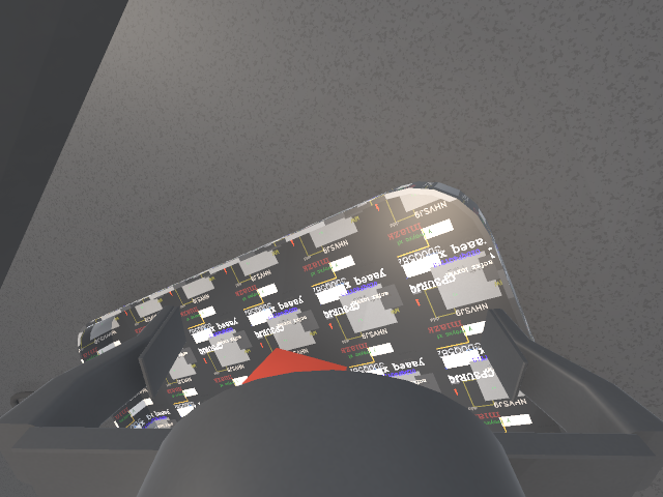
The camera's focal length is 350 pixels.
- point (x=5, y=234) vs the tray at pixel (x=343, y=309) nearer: tray at pixel (x=343, y=309)
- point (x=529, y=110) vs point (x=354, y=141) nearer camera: point (x=529, y=110)
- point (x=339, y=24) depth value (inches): 7
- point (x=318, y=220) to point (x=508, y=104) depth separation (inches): 2
